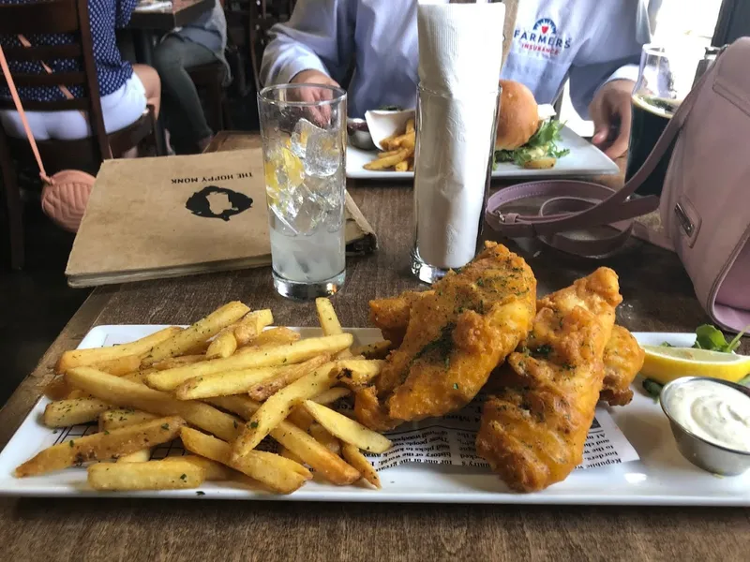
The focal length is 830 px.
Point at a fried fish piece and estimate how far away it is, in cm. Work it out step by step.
Position in the image: (551, 386)
Endpoints: (510, 485), (600, 268)
Span in pixels = √((600 - 510)² + (485 - 268)²) = 235 px
Real span ≈ 12.7 cm
Distance = focal length × real span / span in pixels = 830 × 12.7 / 235 = 44.9 cm
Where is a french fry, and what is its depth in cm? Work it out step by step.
Position in the image: (253, 360)
Endpoints: (148, 382), (352, 339)
Span in pixels = √((352 - 148)² + (382 - 339)²) = 208 px
Real span ≈ 12.1 cm
Distance = focal length × real span / span in pixels = 830 × 12.1 / 208 = 48.3 cm
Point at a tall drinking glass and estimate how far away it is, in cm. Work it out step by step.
Position in the image: (305, 185)
Endpoints: (301, 84), (310, 298)
Span in pixels = √((310 - 301)² + (298 - 84)²) = 214 px
Real span ≈ 15.1 cm
Distance = focal length × real span / span in pixels = 830 × 15.1 / 214 = 58.6 cm
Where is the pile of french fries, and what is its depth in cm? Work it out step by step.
Position in the image: (215, 406)
Endpoints: (43, 417), (378, 372)
Span in pixels = √((378 - 43)² + (417 - 372)²) = 338 px
Real span ≈ 18.6 cm
Distance = focal length × real span / span in pixels = 830 × 18.6 / 338 = 45.7 cm
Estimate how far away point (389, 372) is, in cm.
48.0
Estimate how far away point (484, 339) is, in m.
0.449
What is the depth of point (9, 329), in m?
1.080
